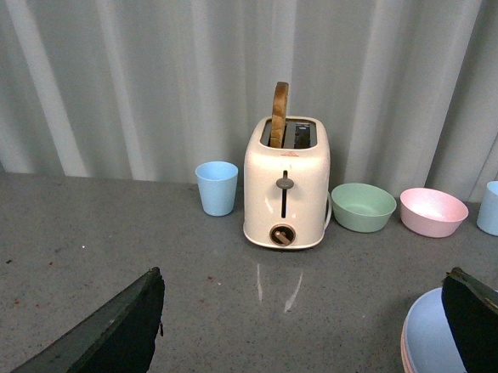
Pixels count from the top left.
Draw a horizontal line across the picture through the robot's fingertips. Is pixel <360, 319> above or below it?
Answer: below
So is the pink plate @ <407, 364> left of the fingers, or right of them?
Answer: right
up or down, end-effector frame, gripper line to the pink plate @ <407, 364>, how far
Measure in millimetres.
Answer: 223 down
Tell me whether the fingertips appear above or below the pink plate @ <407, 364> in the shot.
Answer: above
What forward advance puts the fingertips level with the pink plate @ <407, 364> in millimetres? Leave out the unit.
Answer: 129
